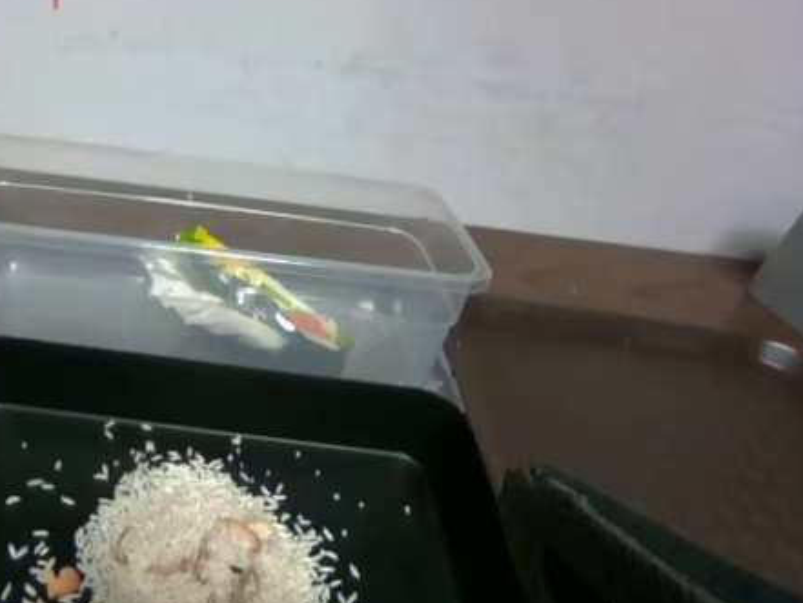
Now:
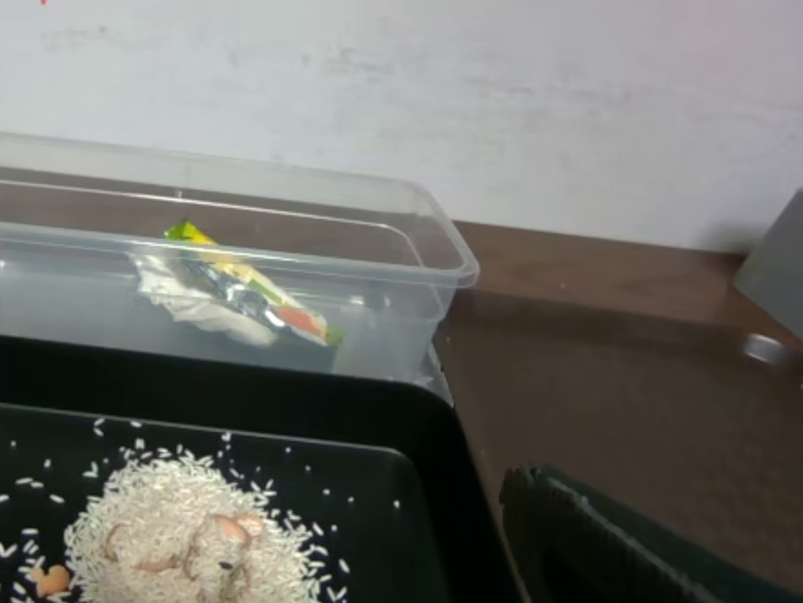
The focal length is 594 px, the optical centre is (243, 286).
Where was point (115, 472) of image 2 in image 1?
[126, 475]
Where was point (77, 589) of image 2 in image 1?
[87, 591]
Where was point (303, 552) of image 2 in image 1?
[313, 557]
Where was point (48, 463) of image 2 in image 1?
[58, 465]
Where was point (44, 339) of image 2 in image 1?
[55, 342]
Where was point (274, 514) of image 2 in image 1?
[284, 518]
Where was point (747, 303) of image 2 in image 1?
[763, 310]
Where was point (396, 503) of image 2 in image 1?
[406, 508]
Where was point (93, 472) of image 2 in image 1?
[104, 475]
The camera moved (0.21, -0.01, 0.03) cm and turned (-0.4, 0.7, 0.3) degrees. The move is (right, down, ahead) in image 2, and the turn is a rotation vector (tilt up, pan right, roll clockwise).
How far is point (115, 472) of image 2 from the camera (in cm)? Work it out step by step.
Same point in image 1: (126, 475)
Lens distortion: small
Corrected for the turn = (126, 475) rotated by (0.4, -0.7, -0.3) degrees = (120, 472)
Disparity in x = 120 − 115 = 5 px, too small to triangulate
Depth ≈ 29.4 cm
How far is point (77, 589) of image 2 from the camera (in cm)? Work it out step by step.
Same point in image 1: (87, 591)
Lens distortion: small
Corrected for the turn = (87, 591) rotated by (0.4, -0.7, -0.3) degrees = (81, 588)
Disparity in x = 81 − 77 = 4 px, too small to triangulate
Depth ≈ 24.1 cm
